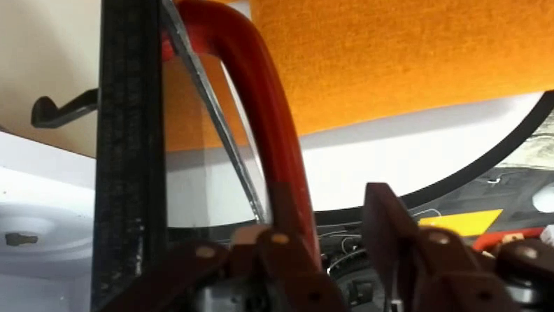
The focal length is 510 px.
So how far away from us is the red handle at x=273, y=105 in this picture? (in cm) 19.8 cm
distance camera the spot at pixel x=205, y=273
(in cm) 11.0 cm
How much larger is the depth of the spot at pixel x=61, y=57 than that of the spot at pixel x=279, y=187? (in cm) 34.3 cm
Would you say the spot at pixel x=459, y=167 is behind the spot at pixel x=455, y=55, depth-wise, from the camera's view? yes
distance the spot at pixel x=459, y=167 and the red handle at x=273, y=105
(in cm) 100.6 cm
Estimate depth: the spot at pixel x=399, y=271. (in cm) 14.5 cm
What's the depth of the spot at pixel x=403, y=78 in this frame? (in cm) 85.7 cm
